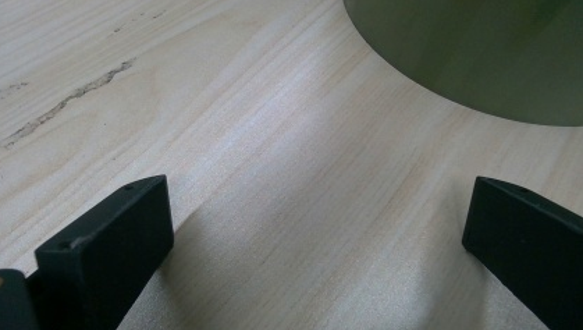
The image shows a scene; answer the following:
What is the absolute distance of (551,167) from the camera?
108 mm

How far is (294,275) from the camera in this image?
0.092 metres

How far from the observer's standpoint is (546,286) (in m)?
0.065

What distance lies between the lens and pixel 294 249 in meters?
0.095

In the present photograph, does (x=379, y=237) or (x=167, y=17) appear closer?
(x=379, y=237)

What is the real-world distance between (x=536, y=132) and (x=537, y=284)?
0.074m

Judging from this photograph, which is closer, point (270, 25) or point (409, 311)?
point (409, 311)

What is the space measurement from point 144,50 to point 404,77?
0.375ft

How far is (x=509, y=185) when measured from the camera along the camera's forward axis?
0.077m

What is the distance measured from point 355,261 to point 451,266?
30mm

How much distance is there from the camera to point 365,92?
12.3 cm

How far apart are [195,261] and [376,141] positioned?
75mm

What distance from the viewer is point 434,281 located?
9.1 centimetres

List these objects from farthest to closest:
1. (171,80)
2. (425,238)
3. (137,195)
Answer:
(171,80), (425,238), (137,195)

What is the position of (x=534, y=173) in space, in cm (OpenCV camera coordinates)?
(8.7, 0.3, 10.7)

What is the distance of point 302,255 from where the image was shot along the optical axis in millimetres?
95

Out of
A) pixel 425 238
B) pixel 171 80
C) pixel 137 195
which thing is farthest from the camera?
pixel 171 80

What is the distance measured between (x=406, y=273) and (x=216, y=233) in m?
0.061

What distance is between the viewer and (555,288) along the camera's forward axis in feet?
0.206

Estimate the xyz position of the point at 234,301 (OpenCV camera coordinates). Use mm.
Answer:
(-17, 40, 89)

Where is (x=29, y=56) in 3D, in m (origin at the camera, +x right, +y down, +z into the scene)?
(-0.115, -0.048, 0.132)

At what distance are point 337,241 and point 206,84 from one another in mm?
82

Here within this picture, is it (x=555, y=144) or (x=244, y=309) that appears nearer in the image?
(x=244, y=309)
